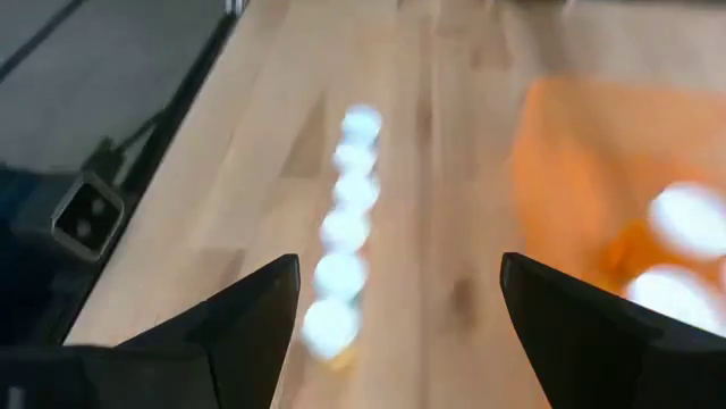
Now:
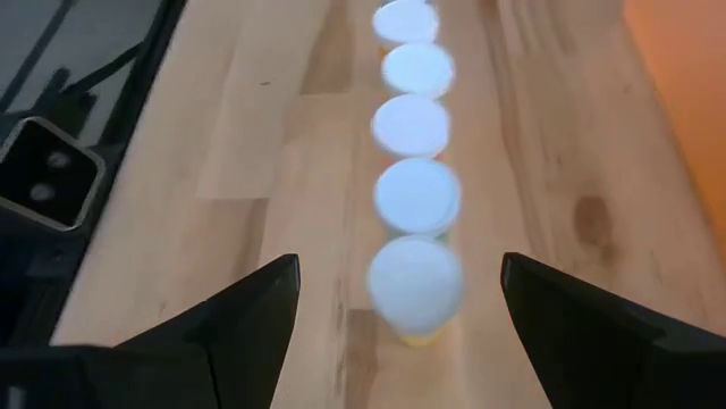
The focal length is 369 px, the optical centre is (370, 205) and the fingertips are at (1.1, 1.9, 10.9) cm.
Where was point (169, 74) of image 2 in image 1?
[182, 142]
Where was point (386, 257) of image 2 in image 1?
[317, 310]
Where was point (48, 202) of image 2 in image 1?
[86, 238]
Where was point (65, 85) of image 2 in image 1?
[110, 150]
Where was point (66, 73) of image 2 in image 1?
[110, 141]
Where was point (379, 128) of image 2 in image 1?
[326, 224]
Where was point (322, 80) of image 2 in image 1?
[298, 168]
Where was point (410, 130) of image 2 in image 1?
[345, 226]
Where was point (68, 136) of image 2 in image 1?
[107, 188]
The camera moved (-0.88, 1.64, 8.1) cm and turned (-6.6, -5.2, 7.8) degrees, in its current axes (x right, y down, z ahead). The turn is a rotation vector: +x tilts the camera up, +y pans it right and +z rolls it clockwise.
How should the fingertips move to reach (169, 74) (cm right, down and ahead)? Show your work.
Match in image 1: (182, 142)
Lens distortion: small
Without the rotation = (182, 142) rotated by (6.6, 5.2, -7.8) degrees = (209, 125)
Parallax in y = 125 − 74 = 51 px
Pixels from centre = 125 − 205 = -80 px
Depth = (focal length × move down − pixels from centre × move ahead) / parallax = (369 × 1.64 − (-80) × 8.1) / 51 = (605.16 − (-648)) / 51 = 1253.16 / 51 = 24.6 cm
Right of the camera ≈ -13.6 cm
Down from the camera ≈ -8.8 cm
Offset = (right, down, depth) − fingertips = (-13.6, -8.8, 24.6) − (1.1, 1.9, 10.9) = (-14.7, -10.7, 13.7) cm
If I closed now, would that point be between the fingertips? no
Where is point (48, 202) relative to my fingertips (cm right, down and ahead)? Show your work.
Match in image 1: (86, 238)
Lens distortion: small
Without the rotation = (86, 238) rotated by (6.6, 5.2, -7.8) degrees = (142, 228)
Parallax in x = 142 − 48 = 94 px
Pixels from centre = 142 − 370 = -228 px
Depth = (focal length × move right − pixels from centre × move ahead) / parallax = (369 × (-0.88) − (-228) × 8.1) / 94 = (-324.72 − (-1846.8)) / 94 = 1522.08 / 94 = 16.2 cm
Right of the camera ≈ -14.3 cm
Down from the camera ≈ -0.1 cm
Offset = (right, down, depth) − fingertips = (-14.3, -0.1, 16.2) − (1.1, 1.9, 10.9) = (-15.4, -2.0, 5.3) cm
If I closed now, would that point be between the fingertips? no
